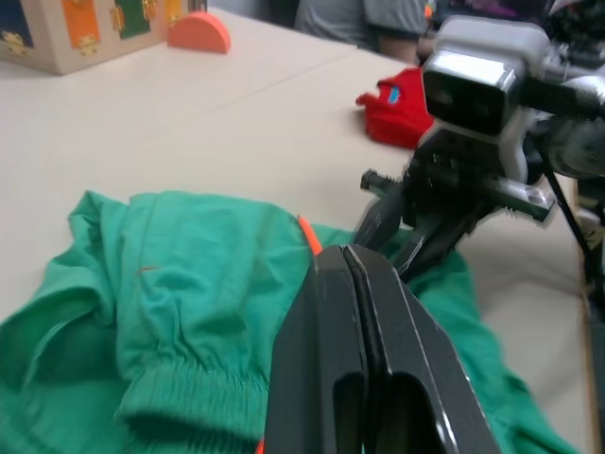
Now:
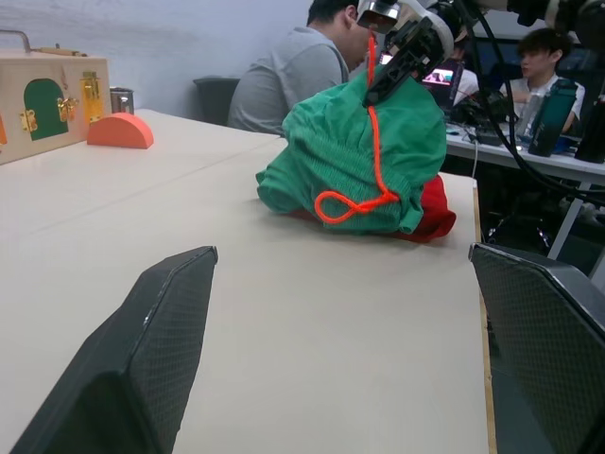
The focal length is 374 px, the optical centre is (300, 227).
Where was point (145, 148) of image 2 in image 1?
[224, 52]
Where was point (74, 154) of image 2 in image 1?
[157, 56]
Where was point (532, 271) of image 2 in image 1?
on the gripper
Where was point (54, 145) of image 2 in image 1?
[139, 45]
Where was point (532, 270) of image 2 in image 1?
on the gripper
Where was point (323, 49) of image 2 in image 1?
out of view
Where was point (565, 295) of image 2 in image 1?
on the gripper
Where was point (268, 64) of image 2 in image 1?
out of view
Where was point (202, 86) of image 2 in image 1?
out of view
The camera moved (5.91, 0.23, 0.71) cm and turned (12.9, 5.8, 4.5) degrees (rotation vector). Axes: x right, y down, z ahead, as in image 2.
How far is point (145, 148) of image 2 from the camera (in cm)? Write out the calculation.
In image 1: (224, 52)
Lens distortion: small
With the camera's turn undone = (224, 52) rotated by (-12.9, -5.8, -4.5) degrees = (181, 151)
Shift in x = 181 - 145 = 36 px
Pixels from centre = 181 - 300 = -119 px
Depth = (focal length * move right - pixels from centre * move ahead) / shift = (374 * 5.91 - (-119) * 0.71) / 36 = (2210.34 - (-84.49)) / 36 = 2294.83 / 36 = 63.7 cm
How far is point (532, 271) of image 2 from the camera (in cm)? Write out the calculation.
In image 1: it moves with the camera, so can't triangulate
Depth by eye ~ 7.5 cm
